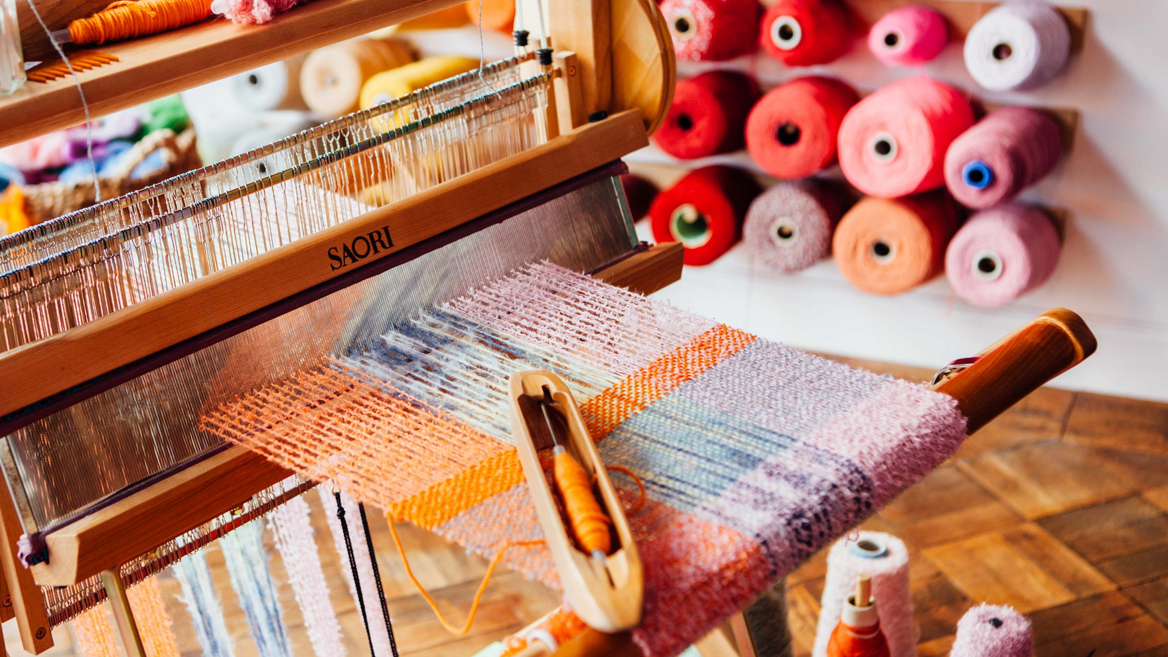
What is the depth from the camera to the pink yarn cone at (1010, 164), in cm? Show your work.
Edge pixels: (949, 190), (1056, 121)
Real span parallel to the image plane ≈ 26.3 cm
Span in the image = √((1056 − 949)² + (190 − 121)²) = 127 px
Focal length ≈ 1180 px
Distance from the camera = focal length × real span ÷ span in the image = 1180 × 26.3 ÷ 127 = 244.4 cm
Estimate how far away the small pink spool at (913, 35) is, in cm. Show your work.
Edge pixels: (869, 35), (948, 35)
Real span parallel to the image plane ≈ 16.8 cm
Span in the image = 948 − 869 = 79 px
Distance from the camera = focal length × real span ÷ span in the image = 1180 × 16.8 ÷ 79 = 250.9 cm
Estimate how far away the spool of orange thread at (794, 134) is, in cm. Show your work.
Edge pixels: (750, 155), (856, 92)
Real span parallel to the image plane ≈ 27.7 cm
Span in the image = √((856 − 750)² + (155 − 92)²) = 123 px
Distance from the camera = focal length × real span ÷ span in the image = 1180 × 27.7 ÷ 123 = 265.7 cm
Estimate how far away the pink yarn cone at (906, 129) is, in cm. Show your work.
Edge pixels: (841, 123), (974, 123)
Real span parallel to the image plane ≈ 28.4 cm
Span in the image = 974 − 841 = 133 px
Distance from the camera = focal length × real span ÷ span in the image = 1180 × 28.4 ÷ 133 = 252.0 cm
